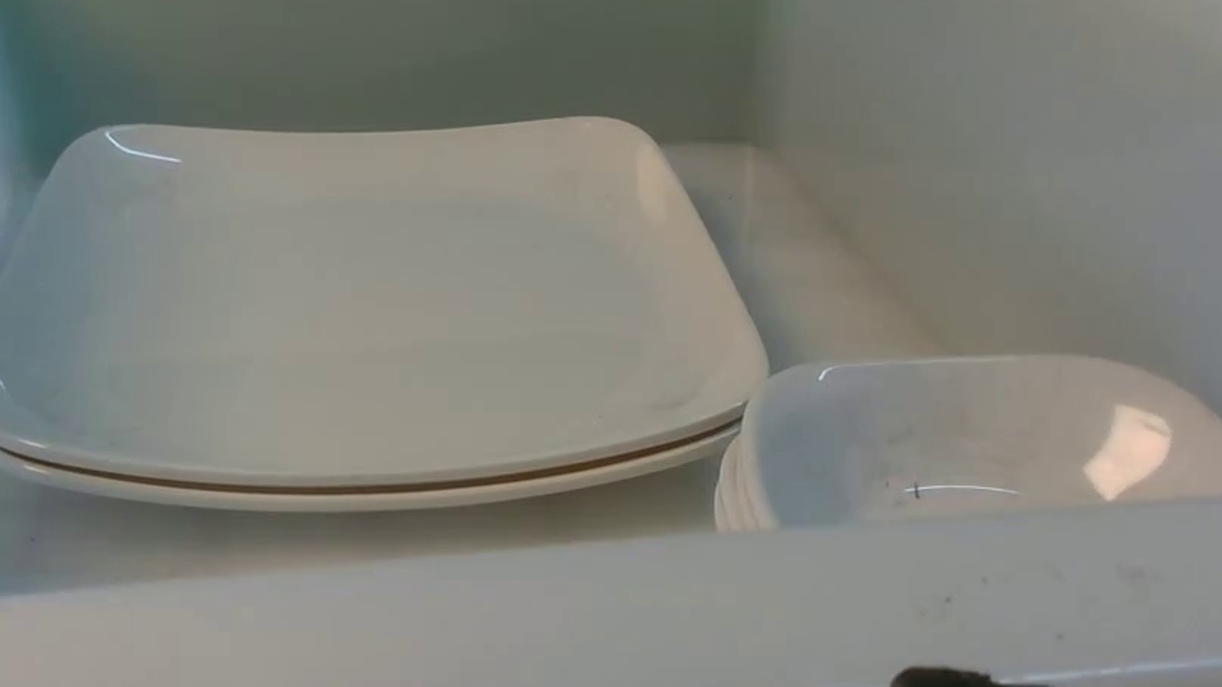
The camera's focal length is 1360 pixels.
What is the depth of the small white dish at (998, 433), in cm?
34.3
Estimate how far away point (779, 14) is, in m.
0.586
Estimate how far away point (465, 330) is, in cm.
46.2
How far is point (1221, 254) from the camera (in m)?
0.347
